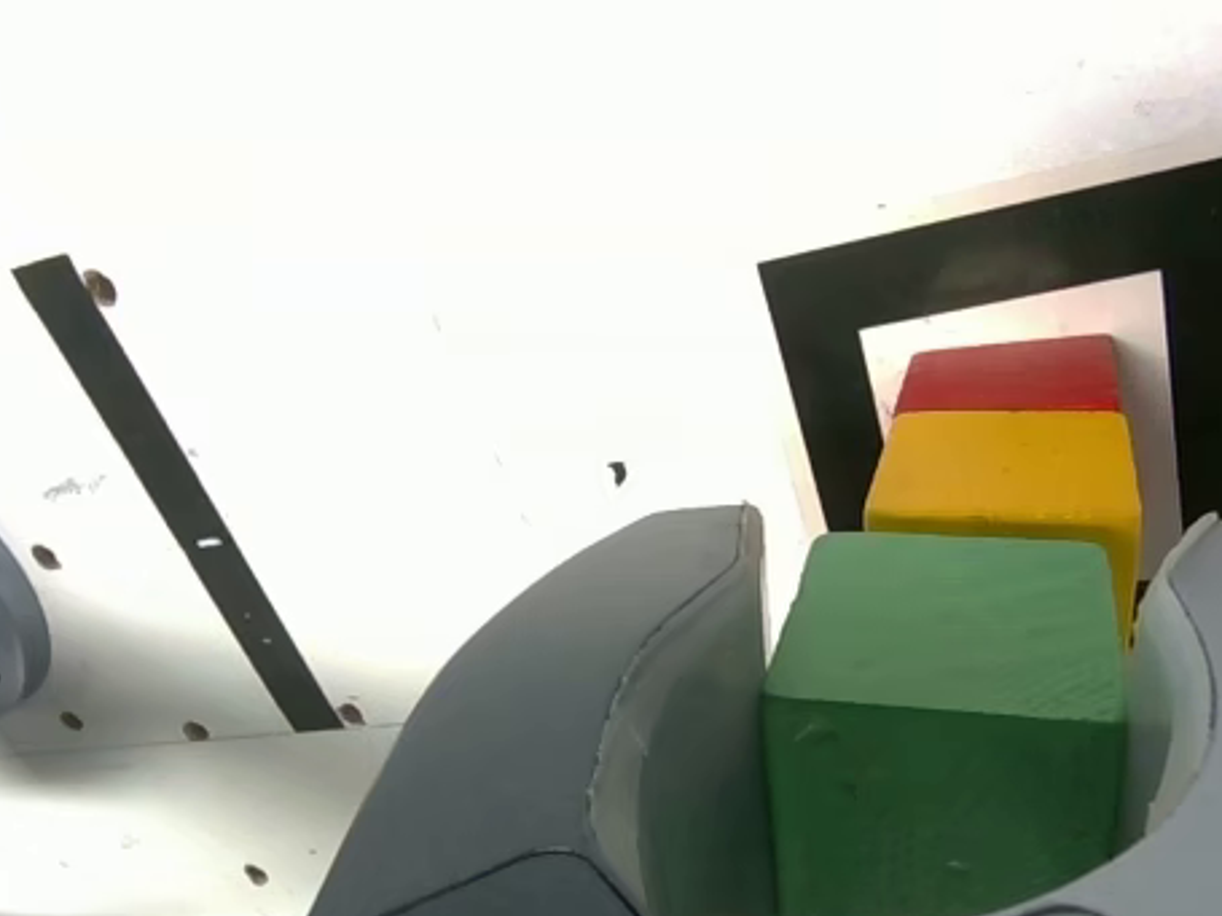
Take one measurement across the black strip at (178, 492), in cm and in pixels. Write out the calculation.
Physical size ≈ 14.8 cm
Edges: (38, 263), (322, 728)
Apparent size = √((322 - 38)² + (728 - 263)²) = 545 px
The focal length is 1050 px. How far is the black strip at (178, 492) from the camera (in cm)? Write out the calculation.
Distance = focal length · physical size / apparent size = 1050 · 14.8 / 545 = 28.5 cm
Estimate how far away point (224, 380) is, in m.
0.268
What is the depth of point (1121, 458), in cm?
16.7
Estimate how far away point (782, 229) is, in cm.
21.7
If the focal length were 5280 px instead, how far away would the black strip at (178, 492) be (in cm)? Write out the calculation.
Distance = focal length · physical size / apparent size = 5280 · 14.8 / 545 = 143.4 cm
